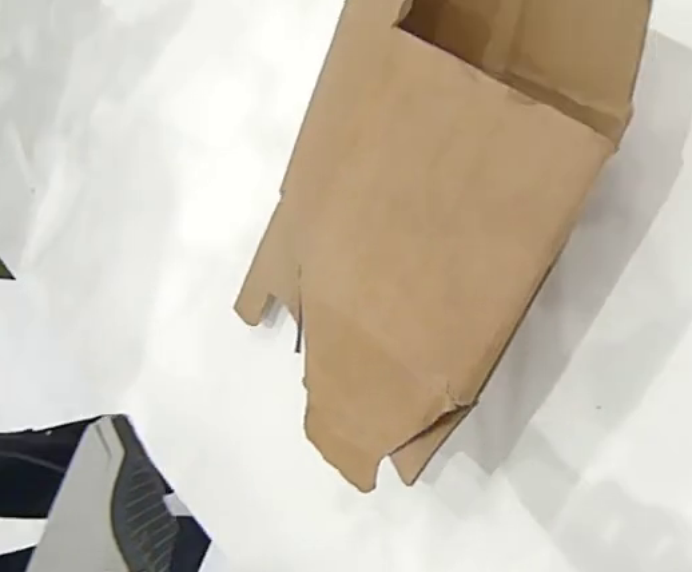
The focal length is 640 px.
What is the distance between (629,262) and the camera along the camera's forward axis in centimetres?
18.9

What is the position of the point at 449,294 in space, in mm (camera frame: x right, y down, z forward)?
(27, 3, 183)

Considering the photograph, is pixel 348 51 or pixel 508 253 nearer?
pixel 508 253

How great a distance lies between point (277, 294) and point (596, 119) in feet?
0.54

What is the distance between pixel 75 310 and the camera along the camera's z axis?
1.466 feet

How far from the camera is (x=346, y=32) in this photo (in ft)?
0.87

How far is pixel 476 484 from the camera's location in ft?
0.75

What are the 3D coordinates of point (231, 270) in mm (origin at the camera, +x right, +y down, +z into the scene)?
(-57, -6, 330)

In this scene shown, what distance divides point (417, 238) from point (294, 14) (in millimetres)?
151

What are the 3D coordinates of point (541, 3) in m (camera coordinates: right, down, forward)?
(0.054, -0.082, 0.189)

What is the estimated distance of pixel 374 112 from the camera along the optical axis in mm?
206

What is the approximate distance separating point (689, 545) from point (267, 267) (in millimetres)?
205

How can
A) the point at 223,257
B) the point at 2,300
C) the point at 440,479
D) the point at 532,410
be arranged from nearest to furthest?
1. the point at 532,410
2. the point at 440,479
3. the point at 223,257
4. the point at 2,300

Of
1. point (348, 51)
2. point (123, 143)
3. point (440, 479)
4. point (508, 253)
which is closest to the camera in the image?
point (508, 253)

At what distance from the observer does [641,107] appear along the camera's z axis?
7.37 inches

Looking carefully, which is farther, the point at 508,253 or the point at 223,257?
the point at 223,257

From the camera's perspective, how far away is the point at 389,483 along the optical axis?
257 millimetres

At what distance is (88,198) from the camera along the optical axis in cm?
42.8

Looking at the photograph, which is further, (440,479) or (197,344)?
(197,344)

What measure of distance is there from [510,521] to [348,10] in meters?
0.20

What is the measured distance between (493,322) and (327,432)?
0.08 meters

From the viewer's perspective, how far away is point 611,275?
193 millimetres

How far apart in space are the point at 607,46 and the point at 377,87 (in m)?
0.07
